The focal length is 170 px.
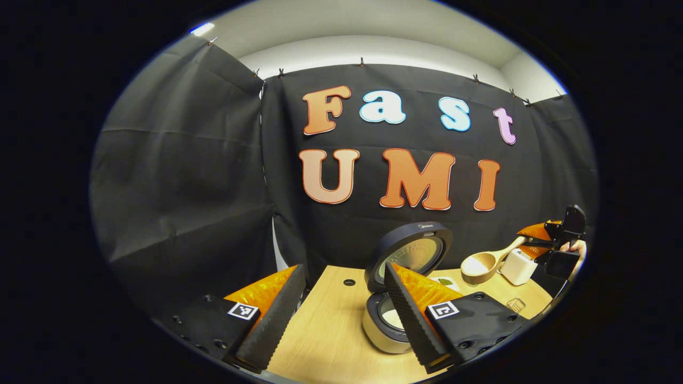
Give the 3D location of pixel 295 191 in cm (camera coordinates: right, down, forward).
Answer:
(-28.8, -2.3, 99.8)

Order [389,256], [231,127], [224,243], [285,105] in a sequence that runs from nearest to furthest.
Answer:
[389,256] < [224,243] < [231,127] < [285,105]

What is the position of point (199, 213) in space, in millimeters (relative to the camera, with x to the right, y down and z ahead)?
(-552, 81, 483)

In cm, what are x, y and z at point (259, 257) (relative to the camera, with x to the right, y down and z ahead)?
(-48.6, 41.5, 84.7)

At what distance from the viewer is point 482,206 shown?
69.8cm

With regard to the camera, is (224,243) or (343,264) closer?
(224,243)

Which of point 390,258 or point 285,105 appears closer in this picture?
point 390,258

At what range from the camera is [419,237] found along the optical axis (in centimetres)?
33.1

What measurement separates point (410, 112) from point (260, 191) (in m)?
0.964

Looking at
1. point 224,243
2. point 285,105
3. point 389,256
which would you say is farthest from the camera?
point 285,105

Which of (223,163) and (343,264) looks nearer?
(223,163)

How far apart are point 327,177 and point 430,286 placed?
824 mm

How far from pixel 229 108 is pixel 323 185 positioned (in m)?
0.711

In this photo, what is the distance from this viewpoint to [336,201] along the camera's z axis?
2.946 feet

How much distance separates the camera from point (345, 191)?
0.871 metres

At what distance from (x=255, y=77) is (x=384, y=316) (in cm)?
151.0

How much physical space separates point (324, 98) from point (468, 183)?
36.99 inches

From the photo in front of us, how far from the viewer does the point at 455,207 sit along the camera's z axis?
73.7cm

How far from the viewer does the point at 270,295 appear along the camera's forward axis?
3.49 inches

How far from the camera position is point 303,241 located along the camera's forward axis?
108.4 cm

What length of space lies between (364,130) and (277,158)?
21.06 inches

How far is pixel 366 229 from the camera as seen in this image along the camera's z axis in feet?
2.878

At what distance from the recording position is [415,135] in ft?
2.452
